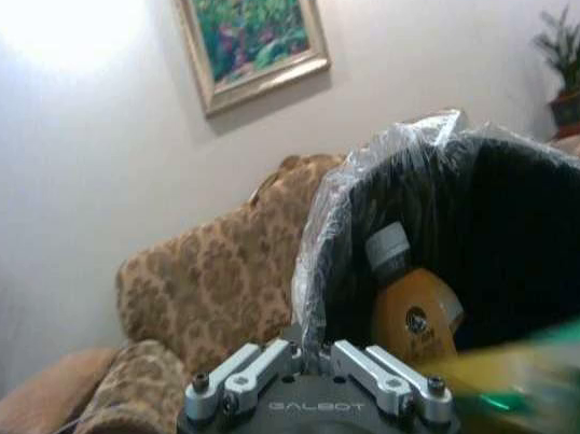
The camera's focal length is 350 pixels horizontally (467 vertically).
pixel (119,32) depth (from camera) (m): 1.88
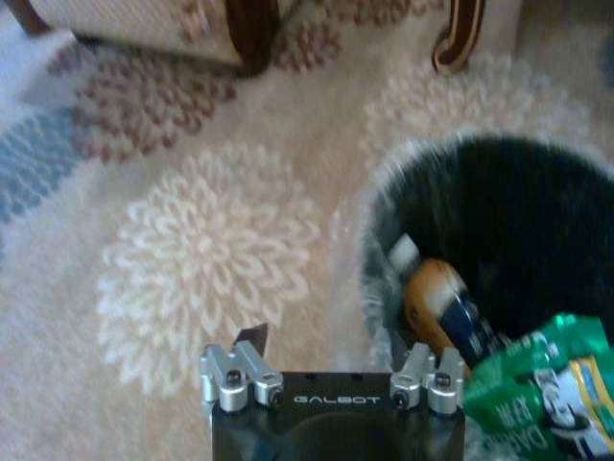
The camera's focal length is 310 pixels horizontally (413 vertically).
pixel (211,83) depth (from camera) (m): 0.91
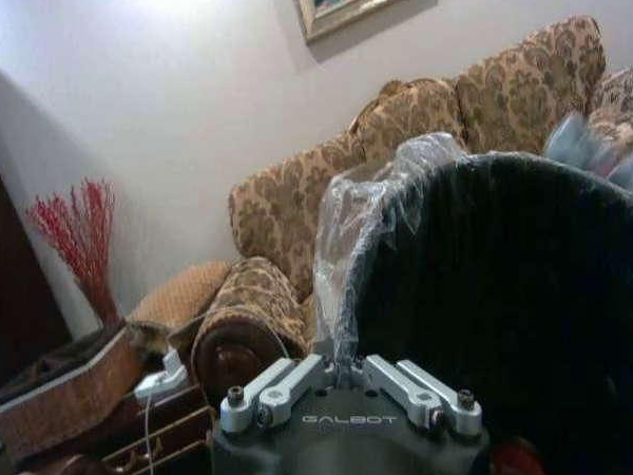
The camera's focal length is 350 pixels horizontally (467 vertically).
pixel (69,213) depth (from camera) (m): 1.88
